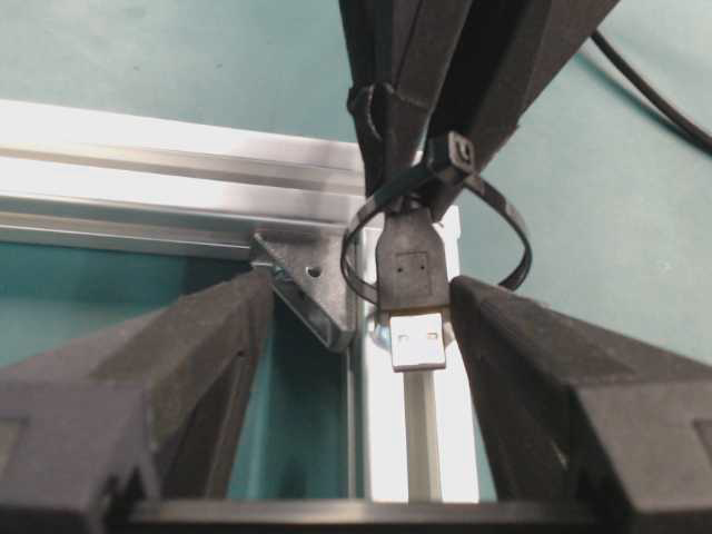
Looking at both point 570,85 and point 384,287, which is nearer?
point 384,287

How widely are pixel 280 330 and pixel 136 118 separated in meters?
0.074

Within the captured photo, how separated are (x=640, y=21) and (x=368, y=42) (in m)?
0.218

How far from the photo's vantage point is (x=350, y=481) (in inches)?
7.38

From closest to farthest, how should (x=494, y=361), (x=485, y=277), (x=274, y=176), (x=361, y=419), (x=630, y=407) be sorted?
(x=630, y=407), (x=494, y=361), (x=361, y=419), (x=274, y=176), (x=485, y=277)

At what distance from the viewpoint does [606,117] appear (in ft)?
0.936

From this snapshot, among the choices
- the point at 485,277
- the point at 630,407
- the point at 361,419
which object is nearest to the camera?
the point at 630,407

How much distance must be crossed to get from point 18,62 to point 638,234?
0.226m

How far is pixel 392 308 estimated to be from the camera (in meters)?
0.150

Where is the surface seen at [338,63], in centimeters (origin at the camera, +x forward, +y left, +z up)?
(26.4, 0.2, 7.4)

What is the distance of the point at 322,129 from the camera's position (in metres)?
0.248

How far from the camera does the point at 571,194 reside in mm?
263

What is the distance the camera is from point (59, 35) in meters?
0.242

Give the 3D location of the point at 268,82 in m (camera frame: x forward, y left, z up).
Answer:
(0.253, 0.027, 0.064)

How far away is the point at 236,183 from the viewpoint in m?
0.201

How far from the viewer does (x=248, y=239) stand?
20.6cm

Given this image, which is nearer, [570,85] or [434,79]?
[434,79]

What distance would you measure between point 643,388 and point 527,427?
3.3 centimetres

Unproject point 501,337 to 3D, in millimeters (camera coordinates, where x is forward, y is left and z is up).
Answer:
(120, -27, -13)

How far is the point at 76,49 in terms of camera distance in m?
0.241

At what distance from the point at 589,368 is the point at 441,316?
2.08 inches

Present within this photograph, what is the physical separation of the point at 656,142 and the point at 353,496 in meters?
0.193

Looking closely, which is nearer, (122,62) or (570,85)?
(122,62)
